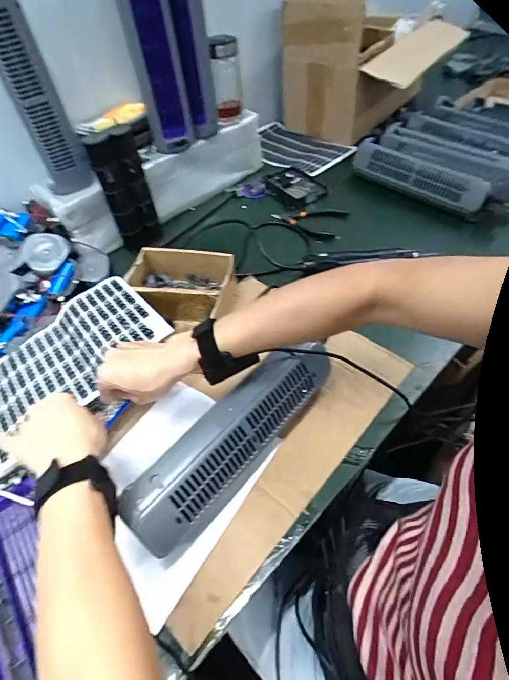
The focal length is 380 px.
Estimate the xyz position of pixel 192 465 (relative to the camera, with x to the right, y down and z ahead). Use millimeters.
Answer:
(-64, 131, 400)

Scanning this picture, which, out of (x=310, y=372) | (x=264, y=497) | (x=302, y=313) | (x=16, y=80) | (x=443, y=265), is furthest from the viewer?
(x=16, y=80)

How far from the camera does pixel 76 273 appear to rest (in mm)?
694

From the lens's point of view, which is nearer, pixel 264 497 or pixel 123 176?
pixel 264 497

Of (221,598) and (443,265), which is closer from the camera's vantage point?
(443,265)

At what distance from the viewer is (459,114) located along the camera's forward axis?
0.94 meters

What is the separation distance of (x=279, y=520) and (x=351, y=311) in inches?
9.80

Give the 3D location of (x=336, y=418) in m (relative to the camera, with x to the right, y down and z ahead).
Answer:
(0.110, 0.104, 0.511)

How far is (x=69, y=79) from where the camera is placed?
2.693ft

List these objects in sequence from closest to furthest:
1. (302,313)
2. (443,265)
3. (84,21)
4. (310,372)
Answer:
(443,265) → (302,313) → (310,372) → (84,21)

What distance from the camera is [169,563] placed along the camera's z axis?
410 mm

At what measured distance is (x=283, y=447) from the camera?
0.49 m

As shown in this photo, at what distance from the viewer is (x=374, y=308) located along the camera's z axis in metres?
0.37

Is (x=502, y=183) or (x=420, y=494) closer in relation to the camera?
(x=420, y=494)

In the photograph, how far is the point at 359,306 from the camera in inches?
14.45

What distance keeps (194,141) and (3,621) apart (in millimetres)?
839

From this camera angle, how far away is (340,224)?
800 mm

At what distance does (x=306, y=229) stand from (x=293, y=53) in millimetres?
619

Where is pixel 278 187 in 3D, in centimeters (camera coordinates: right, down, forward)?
(5.6, -35.8, 89.9)

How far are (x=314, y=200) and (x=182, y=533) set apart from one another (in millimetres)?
721

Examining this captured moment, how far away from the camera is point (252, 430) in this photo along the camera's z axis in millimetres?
440

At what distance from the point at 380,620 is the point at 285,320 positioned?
33.3cm

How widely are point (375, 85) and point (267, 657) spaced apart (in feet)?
3.93
